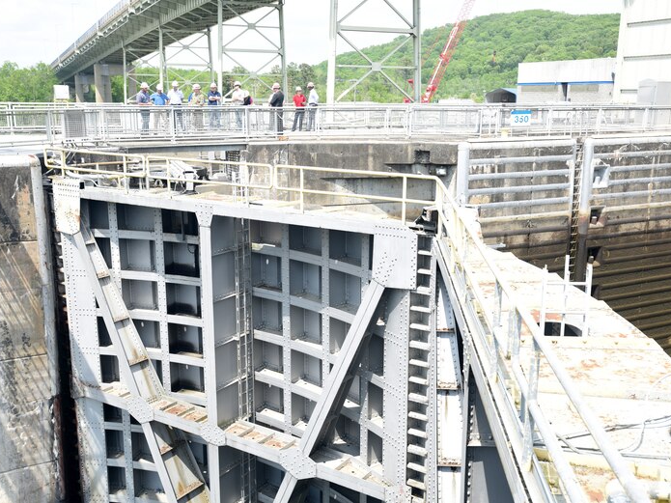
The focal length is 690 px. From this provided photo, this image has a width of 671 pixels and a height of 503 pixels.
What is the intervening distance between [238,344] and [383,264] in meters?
3.35

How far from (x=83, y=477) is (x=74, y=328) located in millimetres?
2870

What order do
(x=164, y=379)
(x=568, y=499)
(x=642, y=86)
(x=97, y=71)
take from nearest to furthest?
(x=568, y=499) → (x=164, y=379) → (x=642, y=86) → (x=97, y=71)

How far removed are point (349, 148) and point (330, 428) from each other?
22.8 feet

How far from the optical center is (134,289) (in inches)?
493

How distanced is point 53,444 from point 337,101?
15110mm

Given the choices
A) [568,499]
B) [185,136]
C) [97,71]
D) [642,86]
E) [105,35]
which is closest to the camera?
[568,499]

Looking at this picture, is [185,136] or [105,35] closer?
[185,136]

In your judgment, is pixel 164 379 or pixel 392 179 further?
pixel 392 179

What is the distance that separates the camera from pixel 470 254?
9.53 metres

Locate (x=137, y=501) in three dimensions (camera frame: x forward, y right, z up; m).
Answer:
(12.79, -3.64, -4.60)

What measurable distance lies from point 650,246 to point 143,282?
11896 mm

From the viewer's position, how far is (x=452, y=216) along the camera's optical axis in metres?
8.48

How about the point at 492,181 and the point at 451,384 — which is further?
the point at 492,181

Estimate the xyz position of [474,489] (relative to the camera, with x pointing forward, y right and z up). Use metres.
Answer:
(8.61, 1.74, -2.98)

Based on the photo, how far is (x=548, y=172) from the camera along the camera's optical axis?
50.0 ft

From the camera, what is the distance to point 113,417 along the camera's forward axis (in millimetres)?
13022

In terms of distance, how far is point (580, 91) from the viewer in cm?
5264

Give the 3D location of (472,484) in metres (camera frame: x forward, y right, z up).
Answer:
(8.57, 1.70, -2.89)

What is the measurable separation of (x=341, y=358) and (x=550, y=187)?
8008 millimetres

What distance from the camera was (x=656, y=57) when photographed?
74.4ft

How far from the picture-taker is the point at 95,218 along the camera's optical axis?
41.3 ft

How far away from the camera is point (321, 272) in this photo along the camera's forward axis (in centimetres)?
1055
